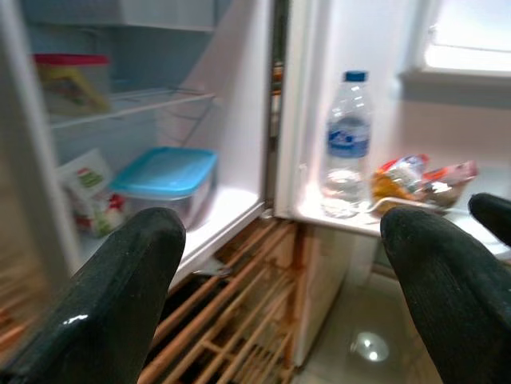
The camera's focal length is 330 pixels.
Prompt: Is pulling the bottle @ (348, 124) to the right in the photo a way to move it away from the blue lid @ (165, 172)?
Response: yes

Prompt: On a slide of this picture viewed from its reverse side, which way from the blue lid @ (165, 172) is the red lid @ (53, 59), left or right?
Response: right

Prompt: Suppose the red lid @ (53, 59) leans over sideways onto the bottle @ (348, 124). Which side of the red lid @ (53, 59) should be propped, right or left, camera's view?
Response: right

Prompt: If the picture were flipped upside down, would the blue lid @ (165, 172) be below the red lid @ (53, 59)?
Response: no

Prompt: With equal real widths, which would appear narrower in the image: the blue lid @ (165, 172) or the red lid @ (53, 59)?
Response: the blue lid

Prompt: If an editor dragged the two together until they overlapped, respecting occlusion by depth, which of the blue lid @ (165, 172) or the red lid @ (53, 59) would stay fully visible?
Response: the red lid

